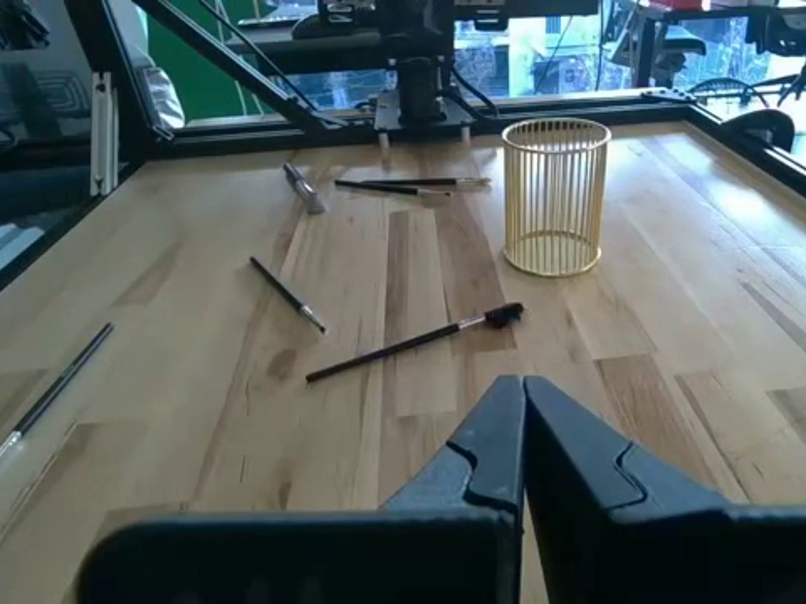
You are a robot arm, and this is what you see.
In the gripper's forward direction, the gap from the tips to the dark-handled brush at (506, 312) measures twenty-five centimetres.
